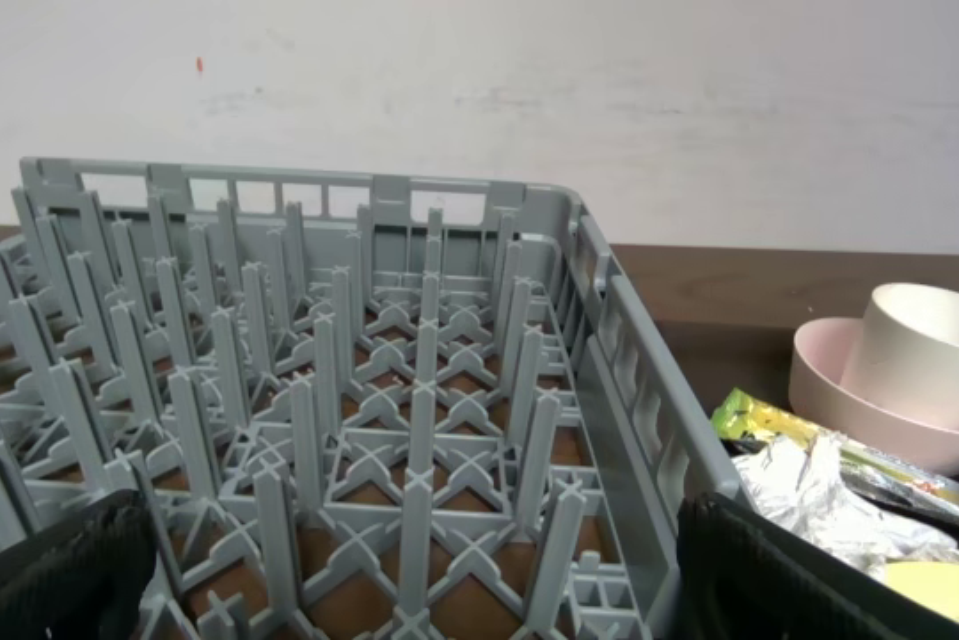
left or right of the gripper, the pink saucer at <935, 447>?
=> right
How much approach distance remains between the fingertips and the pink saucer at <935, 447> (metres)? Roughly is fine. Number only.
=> 0.18
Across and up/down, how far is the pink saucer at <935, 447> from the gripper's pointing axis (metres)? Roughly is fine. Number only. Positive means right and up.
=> [0.29, -0.13]
